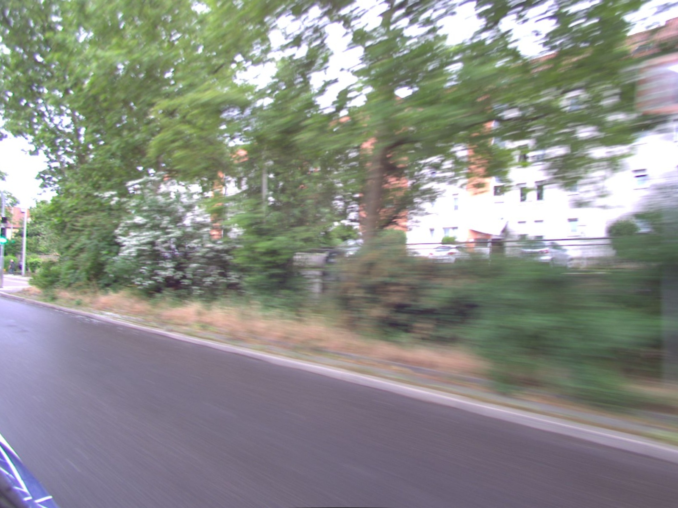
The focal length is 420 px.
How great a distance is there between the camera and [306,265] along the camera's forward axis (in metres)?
8.06

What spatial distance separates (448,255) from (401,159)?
1.58m

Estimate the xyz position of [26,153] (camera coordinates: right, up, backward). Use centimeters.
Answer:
(-1399, 437, -1908)

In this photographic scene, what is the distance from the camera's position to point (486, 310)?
226 inches

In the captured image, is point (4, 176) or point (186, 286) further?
point (4, 176)

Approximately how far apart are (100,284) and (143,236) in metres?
3.83

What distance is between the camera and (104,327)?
10.3m

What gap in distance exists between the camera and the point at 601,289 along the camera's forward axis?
4.45m

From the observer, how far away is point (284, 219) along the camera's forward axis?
8.25 m

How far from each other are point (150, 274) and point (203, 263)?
1416mm

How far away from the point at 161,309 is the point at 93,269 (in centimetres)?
528

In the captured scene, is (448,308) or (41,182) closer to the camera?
(448,308)

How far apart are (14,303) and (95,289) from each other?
6476 mm

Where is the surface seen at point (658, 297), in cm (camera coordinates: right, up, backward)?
(325, -43, -425)

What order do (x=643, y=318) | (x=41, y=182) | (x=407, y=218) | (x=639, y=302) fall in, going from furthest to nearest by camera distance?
(x=41, y=182)
(x=407, y=218)
(x=639, y=302)
(x=643, y=318)

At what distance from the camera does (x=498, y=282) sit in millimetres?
5421

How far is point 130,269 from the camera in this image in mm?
11070

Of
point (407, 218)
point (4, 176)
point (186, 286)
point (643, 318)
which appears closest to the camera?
point (643, 318)

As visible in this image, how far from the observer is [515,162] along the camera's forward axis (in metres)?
10.8

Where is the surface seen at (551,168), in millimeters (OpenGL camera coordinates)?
(3384, 1315, -6664)

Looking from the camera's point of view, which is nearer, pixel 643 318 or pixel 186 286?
pixel 643 318

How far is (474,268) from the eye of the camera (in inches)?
216

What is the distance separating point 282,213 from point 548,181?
4.61 metres
